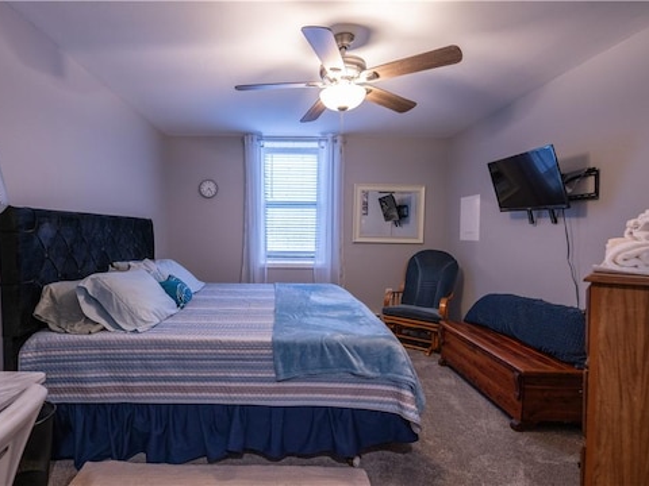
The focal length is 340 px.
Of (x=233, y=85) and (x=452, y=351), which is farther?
(x=452, y=351)

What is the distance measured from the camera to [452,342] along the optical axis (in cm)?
319

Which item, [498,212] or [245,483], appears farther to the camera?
[498,212]

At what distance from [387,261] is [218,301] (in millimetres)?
2499

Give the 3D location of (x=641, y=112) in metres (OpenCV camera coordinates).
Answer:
(1.80, -0.75, 2.21)

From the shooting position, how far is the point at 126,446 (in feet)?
5.55

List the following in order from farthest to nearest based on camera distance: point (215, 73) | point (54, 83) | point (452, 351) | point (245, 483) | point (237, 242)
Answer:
point (237, 242) > point (452, 351) > point (215, 73) > point (54, 83) > point (245, 483)

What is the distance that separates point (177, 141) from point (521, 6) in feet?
11.9

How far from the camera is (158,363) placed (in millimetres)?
1680

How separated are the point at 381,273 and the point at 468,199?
4.33 feet

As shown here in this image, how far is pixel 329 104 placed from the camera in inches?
84.9

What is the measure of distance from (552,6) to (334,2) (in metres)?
1.13

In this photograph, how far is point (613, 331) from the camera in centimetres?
110

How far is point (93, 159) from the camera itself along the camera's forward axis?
2.39m

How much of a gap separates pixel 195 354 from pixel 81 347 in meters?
0.59

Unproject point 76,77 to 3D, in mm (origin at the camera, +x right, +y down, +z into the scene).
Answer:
(-1721, -1147, 2161)

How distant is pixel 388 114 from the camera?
11.7 ft

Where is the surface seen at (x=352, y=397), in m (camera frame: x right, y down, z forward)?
(0.13, 0.79, 1.78)

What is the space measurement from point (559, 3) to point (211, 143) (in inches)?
136

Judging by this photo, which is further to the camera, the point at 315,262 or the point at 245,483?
the point at 315,262

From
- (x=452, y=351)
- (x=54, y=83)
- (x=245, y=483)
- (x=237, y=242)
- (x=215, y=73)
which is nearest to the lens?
(x=245, y=483)

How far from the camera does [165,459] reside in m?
1.72

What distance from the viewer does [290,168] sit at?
14.2 feet
